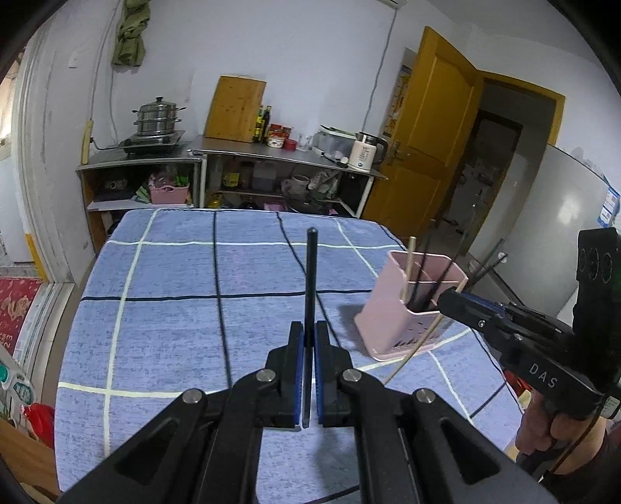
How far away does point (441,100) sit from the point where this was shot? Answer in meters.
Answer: About 1.208 meters
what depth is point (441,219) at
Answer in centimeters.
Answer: About 314.0 centimeters
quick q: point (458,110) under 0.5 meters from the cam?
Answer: No
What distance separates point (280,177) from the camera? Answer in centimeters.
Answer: About 157.9 centimeters
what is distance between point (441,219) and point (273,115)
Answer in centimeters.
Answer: About 288.5 centimeters
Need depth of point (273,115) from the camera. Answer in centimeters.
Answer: About 136.0 centimeters
